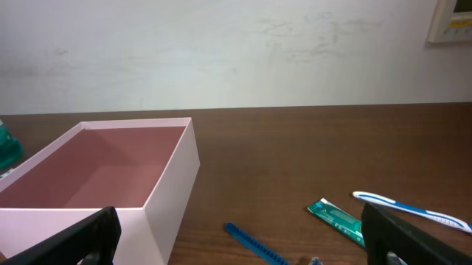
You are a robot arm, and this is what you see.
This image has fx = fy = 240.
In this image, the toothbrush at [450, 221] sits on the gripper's right.
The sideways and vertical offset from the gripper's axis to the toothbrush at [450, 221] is 24.9 centimetres right and 13.7 centimetres down.
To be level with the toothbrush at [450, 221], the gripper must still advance 13.7 centimetres.
